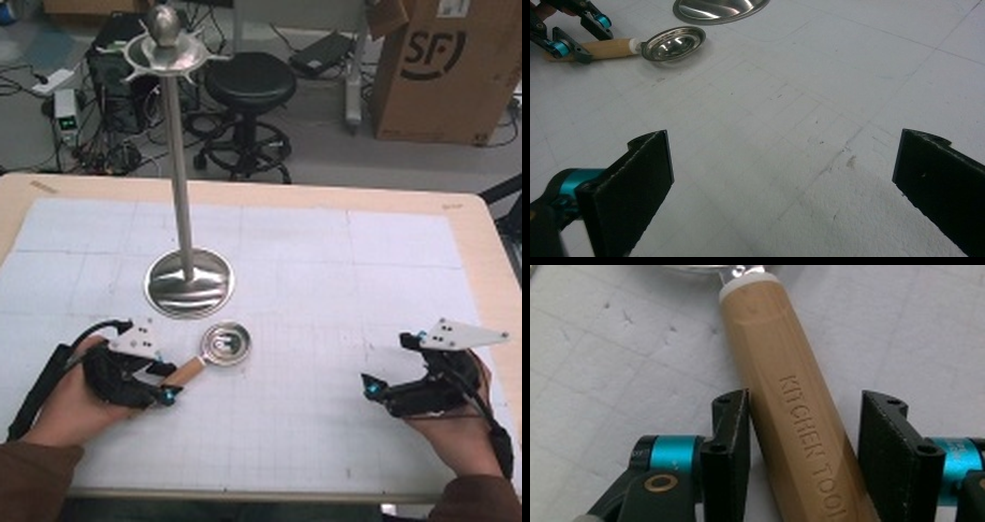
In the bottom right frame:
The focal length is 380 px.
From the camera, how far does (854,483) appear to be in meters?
0.083

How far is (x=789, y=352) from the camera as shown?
93 mm

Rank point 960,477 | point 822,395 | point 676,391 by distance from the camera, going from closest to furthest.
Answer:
point 960,477
point 822,395
point 676,391

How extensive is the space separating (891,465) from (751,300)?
0.059m

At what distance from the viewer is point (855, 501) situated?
0.081 metres

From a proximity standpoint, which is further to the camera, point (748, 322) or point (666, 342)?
point (666, 342)

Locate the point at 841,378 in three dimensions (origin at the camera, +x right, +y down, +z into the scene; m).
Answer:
(0.027, -0.005, 0.122)

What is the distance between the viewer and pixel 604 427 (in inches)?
4.52

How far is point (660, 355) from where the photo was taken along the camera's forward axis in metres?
0.125

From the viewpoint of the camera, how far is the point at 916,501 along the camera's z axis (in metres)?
0.068

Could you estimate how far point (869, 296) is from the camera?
0.135 m

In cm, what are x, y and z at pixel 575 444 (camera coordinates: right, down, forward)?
(-5.4, 1.5, 11.3)

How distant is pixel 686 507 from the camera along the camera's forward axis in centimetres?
6.0

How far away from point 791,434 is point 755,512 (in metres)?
0.029

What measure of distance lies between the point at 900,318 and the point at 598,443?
0.107 meters

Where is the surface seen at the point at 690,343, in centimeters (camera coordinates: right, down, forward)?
(-2.2, -1.6, 12.7)

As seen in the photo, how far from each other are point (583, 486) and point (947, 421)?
0.363 feet

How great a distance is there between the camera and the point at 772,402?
89mm

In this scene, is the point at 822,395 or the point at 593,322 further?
the point at 593,322

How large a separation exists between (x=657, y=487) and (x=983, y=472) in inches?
2.35

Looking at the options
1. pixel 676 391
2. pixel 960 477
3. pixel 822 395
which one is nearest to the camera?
pixel 960 477

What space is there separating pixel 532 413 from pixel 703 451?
0.248 ft

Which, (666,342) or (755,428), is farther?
(666,342)
